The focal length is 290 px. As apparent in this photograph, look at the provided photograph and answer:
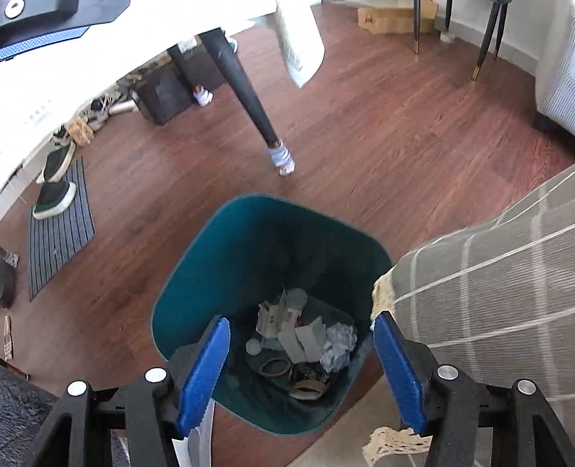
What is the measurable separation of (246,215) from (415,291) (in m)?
0.255

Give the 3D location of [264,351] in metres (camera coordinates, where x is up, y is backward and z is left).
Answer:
(-0.219, -0.505, 0.045)

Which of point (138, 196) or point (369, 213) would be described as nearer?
point (369, 213)

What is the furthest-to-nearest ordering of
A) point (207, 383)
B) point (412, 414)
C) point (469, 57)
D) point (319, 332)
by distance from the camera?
point (469, 57), point (319, 332), point (207, 383), point (412, 414)

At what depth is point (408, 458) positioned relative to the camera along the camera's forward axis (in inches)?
5.36

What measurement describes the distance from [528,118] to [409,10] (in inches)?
36.05

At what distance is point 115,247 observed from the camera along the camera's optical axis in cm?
71.8

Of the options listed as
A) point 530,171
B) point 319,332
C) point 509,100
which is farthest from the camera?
point 509,100

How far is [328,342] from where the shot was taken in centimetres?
44.7

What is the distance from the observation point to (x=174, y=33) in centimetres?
29.6

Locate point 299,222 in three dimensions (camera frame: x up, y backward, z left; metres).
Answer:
(0.013, -0.344, -0.015)

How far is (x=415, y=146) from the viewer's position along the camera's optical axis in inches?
28.21

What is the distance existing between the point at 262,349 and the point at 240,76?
52.4 centimetres

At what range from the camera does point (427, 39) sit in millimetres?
1099

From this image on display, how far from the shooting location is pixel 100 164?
3.112 feet

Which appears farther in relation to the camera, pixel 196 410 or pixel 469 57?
pixel 469 57

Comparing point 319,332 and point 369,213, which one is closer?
point 319,332

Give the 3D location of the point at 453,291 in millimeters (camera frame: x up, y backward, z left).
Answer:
(-27, -118, -78)

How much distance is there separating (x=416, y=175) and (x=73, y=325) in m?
1.016

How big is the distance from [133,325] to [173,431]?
0.649 m

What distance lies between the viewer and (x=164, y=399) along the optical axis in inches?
2.59

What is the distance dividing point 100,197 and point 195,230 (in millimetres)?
467

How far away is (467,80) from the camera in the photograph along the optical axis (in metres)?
0.872
